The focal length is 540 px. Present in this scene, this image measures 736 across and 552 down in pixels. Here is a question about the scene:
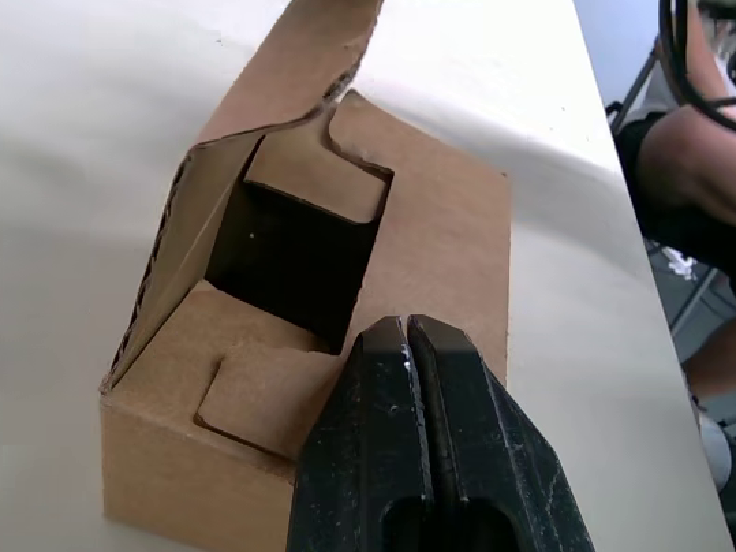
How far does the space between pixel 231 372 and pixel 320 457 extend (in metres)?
0.032

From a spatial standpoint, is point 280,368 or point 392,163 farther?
point 392,163

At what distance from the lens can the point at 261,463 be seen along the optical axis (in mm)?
85

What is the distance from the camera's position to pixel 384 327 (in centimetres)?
9.2

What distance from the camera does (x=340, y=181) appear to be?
0.433 ft

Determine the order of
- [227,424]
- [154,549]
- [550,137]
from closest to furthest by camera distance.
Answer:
[227,424]
[154,549]
[550,137]

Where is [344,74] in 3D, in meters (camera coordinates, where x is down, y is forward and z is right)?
(-0.030, 0.080, -0.003)

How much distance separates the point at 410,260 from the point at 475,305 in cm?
1.8

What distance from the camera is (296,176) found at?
0.127 metres

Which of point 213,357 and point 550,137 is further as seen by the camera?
point 550,137

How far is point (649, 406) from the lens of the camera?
0.222 meters

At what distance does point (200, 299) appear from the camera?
0.098 metres

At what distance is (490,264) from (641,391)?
138 mm

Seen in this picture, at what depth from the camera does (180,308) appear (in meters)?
0.096

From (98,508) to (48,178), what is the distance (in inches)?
4.97

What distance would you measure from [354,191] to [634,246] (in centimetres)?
23.5

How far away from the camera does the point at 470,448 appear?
0.061 meters

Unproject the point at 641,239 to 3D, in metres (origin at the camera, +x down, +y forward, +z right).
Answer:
(-0.021, 0.315, 0.159)

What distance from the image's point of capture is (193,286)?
10.1 centimetres

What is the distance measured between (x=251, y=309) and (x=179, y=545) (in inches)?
2.51

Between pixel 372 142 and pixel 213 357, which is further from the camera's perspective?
pixel 372 142

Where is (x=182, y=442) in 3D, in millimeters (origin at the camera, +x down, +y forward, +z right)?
(26, 84, -30)

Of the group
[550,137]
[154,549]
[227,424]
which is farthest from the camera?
[550,137]
